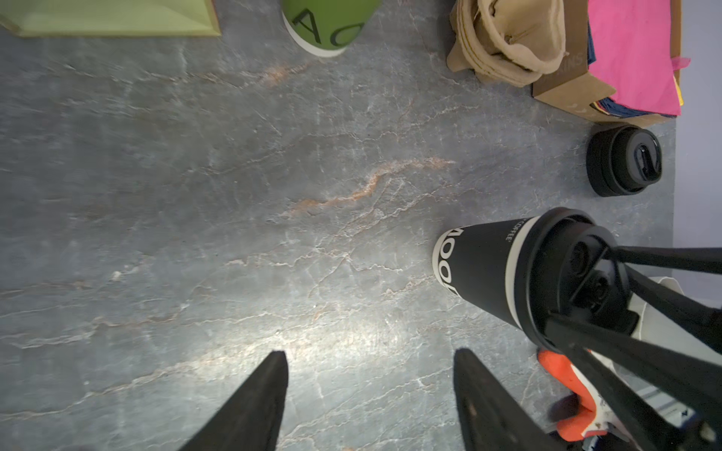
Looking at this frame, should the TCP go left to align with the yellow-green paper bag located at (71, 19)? yes
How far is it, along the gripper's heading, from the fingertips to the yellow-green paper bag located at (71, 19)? Along the gripper's pointing direction, the yellow-green paper bag located at (71, 19) lies ahead of the fingertips by 4.8 in.
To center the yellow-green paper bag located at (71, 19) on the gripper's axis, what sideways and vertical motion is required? The sideways and vertical offset from the gripper's axis to the yellow-green paper bag located at (71, 19) is 6.6 in to the left and 4.7 in up.
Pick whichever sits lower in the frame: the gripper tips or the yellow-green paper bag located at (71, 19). The gripper tips are lower in the frame.
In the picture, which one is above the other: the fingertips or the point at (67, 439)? The fingertips appear above the point at (67, 439) in the picture.
